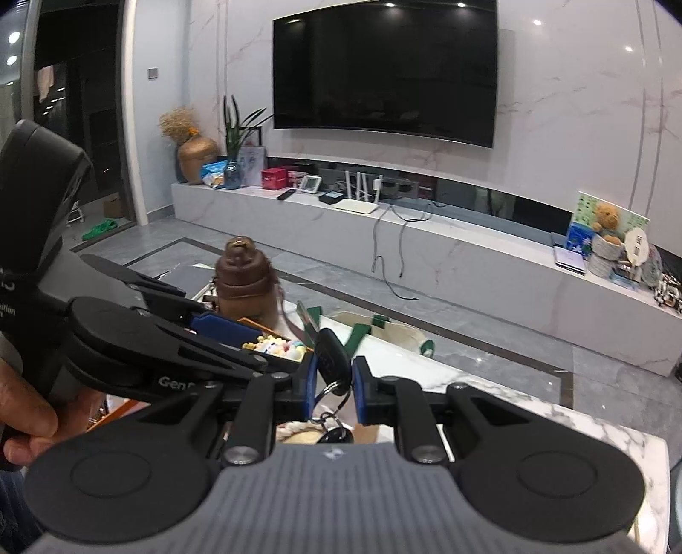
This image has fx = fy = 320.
Operator: Work out how far the car key is from the camera's viewpoint. Give it in meters. Digits only.
Robot: 0.14
